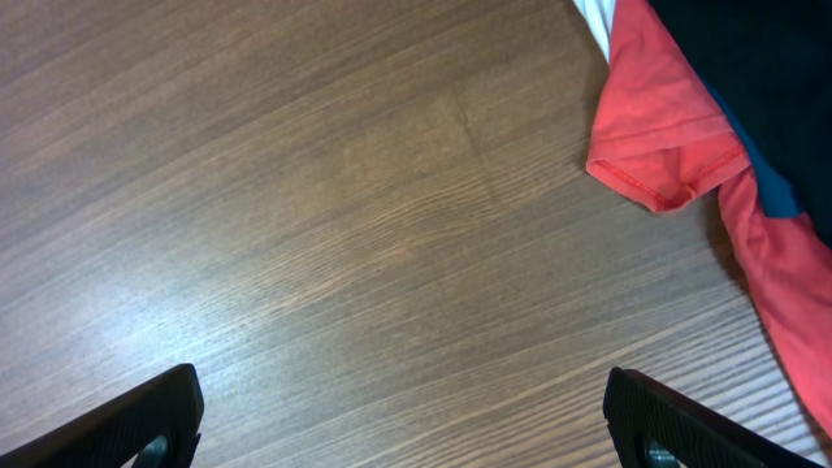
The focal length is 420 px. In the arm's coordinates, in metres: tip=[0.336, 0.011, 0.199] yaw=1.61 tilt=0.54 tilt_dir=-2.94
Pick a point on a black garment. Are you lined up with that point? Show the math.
Black garment: at (755, 43)
Where the gripper would land: (441, 312)
Error right in the image ~ 0.208 m
Error up in the image ~ 0.179 m
Image right, in the arm's axes = (cos(yaw), sin(yaw)) = (cos(1.61), sin(1.61)) = (-0.039, 0.999)
Image up, in the arm's axes = (-sin(yaw), cos(yaw)) = (-0.999, -0.039)
Move = error right * image right + error up * image up = 0.208 * (-0.039, 0.999) + 0.179 * (-0.999, -0.039) = (-0.187, 0.201) m
Goal = tip + move = (0.336, 0.011) + (-0.187, 0.201) = (0.149, 0.212) m
Distance to move = sqrt((-0.187)**2 + 0.201**2) = 0.275 m
Lined up (within 0.02 m)? 0.275 >= 0.02, so no
